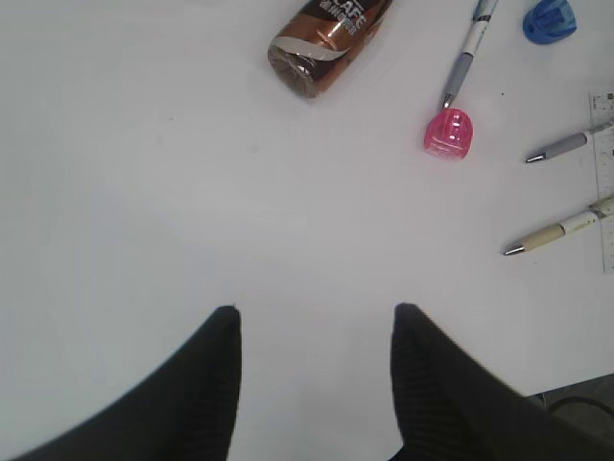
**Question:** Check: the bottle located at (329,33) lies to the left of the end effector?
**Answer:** no

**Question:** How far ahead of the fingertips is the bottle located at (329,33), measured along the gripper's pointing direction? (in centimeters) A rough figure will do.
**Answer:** 28 centimeters

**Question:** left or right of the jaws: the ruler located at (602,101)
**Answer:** right

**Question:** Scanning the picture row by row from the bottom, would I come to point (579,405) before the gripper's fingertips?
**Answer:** yes

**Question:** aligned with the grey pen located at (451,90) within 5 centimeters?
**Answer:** no

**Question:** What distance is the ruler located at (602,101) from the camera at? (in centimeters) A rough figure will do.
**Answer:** 43 centimeters

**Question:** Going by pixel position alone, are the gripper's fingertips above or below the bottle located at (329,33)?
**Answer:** below

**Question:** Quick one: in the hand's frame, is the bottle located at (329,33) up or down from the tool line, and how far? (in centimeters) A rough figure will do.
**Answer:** 7 centimeters up

